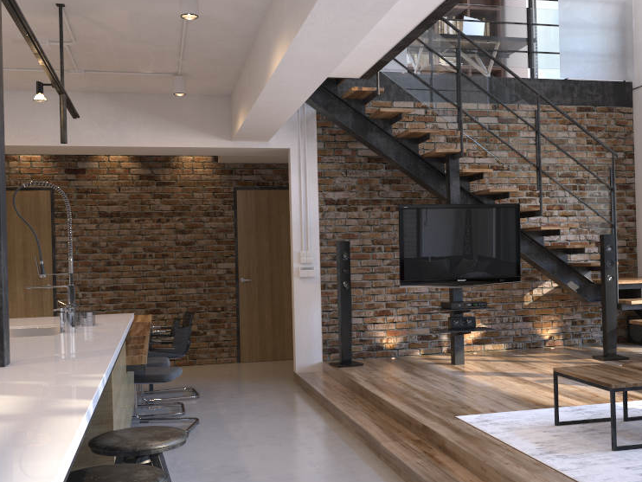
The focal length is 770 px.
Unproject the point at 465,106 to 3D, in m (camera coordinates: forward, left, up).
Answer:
(7.11, -1.34, 1.26)

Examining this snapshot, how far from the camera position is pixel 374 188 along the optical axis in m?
7.91

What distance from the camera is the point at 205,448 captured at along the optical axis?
517cm

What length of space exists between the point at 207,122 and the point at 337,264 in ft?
6.17

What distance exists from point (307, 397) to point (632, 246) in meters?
4.22

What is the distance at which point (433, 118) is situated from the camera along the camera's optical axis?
8060 mm

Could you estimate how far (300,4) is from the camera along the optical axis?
387 centimetres

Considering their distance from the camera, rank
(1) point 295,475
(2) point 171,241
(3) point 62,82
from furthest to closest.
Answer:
(2) point 171,241 → (3) point 62,82 → (1) point 295,475

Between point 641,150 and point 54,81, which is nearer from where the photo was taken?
point 54,81

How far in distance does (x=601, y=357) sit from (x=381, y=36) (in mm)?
3799

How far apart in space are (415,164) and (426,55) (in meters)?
1.07

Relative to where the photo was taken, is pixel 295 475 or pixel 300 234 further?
pixel 300 234

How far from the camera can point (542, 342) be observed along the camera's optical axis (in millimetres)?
8260

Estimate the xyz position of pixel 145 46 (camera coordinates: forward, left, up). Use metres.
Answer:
(5.82, 1.30, 1.45)

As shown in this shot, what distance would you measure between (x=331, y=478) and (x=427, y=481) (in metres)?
0.68

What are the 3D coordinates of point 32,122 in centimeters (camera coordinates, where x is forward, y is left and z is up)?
(726, 266, 109)

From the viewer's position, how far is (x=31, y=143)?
7.25 meters

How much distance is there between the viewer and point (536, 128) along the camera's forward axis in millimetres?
7243

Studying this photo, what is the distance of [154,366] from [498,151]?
12.0 ft

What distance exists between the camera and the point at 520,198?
825 cm

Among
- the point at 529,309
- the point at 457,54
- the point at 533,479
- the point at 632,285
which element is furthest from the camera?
the point at 529,309

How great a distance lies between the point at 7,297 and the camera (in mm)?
2864

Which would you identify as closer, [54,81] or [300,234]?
[54,81]
